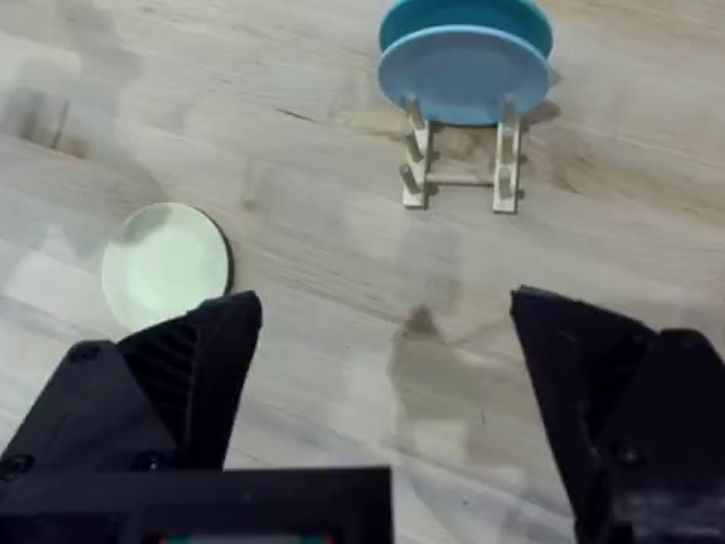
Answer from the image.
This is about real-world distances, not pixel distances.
Q: What distance separates the spot at (x=485, y=278) from the spot at (x=163, y=203)?
A: 0.277 metres
Q: Check: the spot at (x=112, y=73) nearer than 0.3 metres to camera?
A: no
Q: Give the depth of the spot at (x=478, y=408) relative to the camera.
A: 0.407 metres
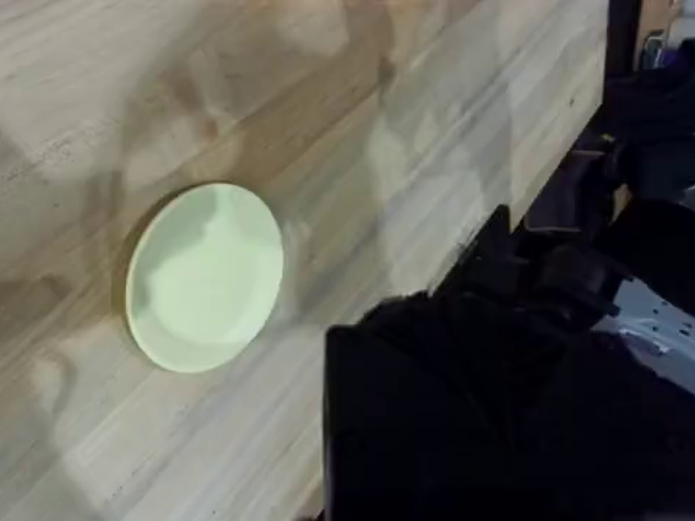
Q: What distance separates the spot at (x=141, y=34) from the spot at (x=692, y=165)?
A: 1.642 metres
Q: Check: the spot at (x=692, y=165) nearer than 2 metres to camera?
A: yes
Q: Give the depth of the spot at (x=618, y=293) relative to the camera.
A: 0.525 metres
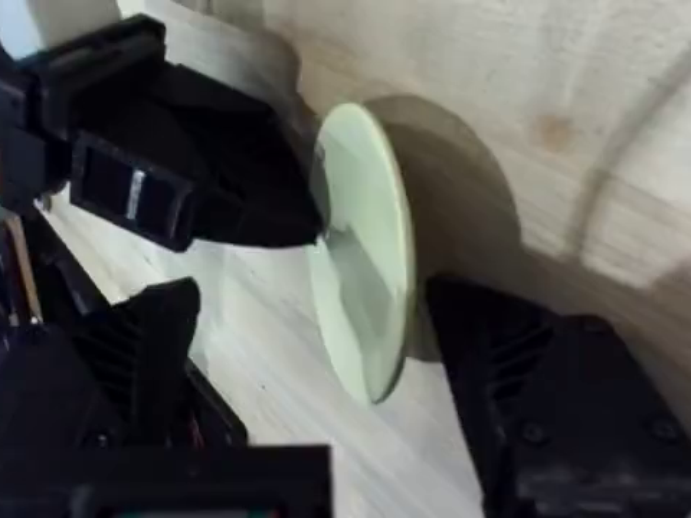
Q: What distance separates the spot at (x=251, y=323) from the spot at (x=455, y=51)?
A: 0.226 metres
Q: Check: the spot at (x=455, y=51) nearer than 0.3 metres to camera?
A: yes
Q: Give the depth of the spot at (x=184, y=53) relative to the camera.
A: 0.306 metres
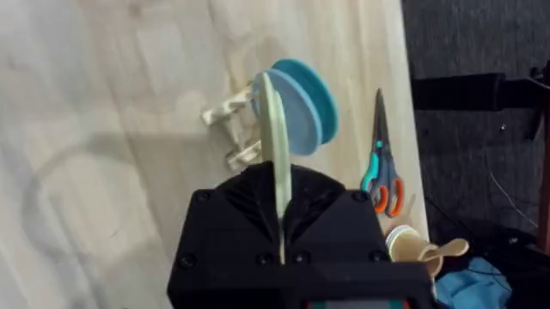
Q: What distance separates the spot at (x=56, y=288) from the spot at (x=509, y=236)?
A: 2.779 metres
Q: Check: the spot at (x=447, y=170) nearer than 5 metres to camera?
A: yes
Q: Give the depth of the spot at (x=402, y=180) relative to the camera.
A: 0.566 metres
